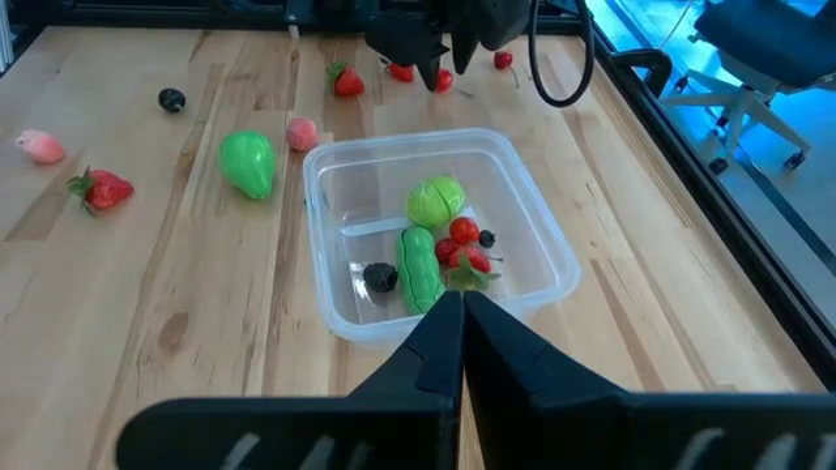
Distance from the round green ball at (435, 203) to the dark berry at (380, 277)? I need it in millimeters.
approx. 80 millimeters

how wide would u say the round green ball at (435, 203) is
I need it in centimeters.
approx. 5.3 centimeters

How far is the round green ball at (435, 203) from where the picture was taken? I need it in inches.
approx. 14.0 inches

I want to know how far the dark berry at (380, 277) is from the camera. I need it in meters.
approx. 0.324 meters

